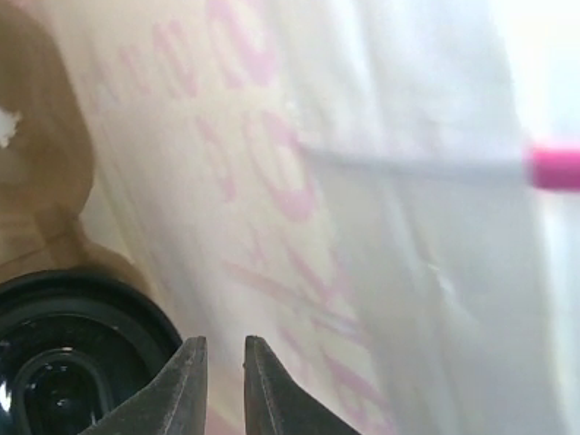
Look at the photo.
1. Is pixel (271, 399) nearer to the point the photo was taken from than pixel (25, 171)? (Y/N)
Y
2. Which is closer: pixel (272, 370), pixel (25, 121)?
pixel (272, 370)
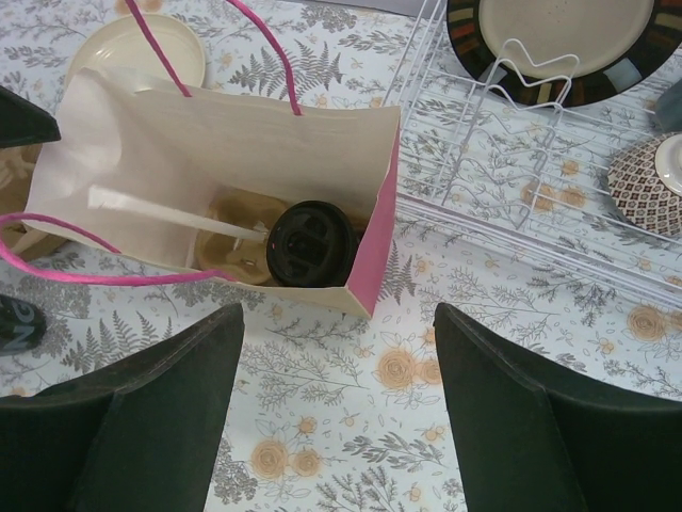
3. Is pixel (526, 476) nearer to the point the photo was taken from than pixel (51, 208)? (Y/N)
Y
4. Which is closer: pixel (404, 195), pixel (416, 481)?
pixel (416, 481)
